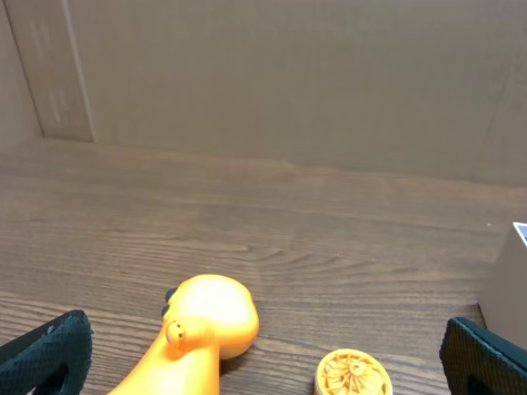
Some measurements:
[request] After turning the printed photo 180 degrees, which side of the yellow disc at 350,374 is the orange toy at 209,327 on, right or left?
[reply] Right
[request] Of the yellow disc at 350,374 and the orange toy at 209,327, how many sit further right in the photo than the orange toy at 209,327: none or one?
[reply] One
